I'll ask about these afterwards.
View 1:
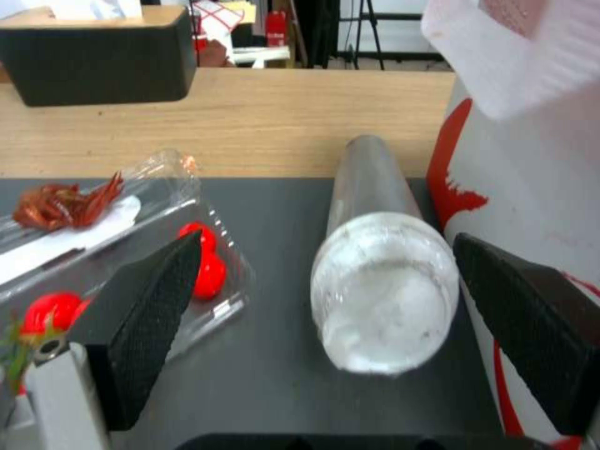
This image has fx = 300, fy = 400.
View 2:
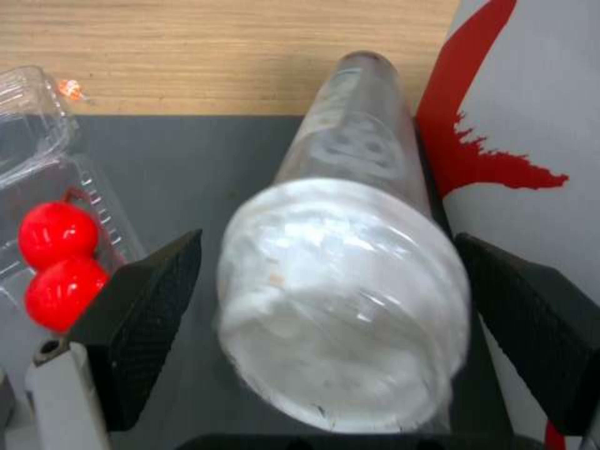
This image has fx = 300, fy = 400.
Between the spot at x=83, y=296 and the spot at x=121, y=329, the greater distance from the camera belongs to the spot at x=83, y=296.
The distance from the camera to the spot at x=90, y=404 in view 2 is 0.06m.
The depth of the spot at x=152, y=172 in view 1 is 0.32m.
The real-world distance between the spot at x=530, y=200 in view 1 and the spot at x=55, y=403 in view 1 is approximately 0.19m.
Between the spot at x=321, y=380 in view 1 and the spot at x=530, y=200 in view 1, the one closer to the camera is the spot at x=530, y=200 in view 1.
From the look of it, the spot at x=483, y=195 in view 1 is 0.19m from the camera.
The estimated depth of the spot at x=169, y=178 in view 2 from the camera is 0.19m.
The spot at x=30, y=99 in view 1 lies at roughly 0.41m from the camera.
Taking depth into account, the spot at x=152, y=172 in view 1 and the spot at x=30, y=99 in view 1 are 0.25m apart.
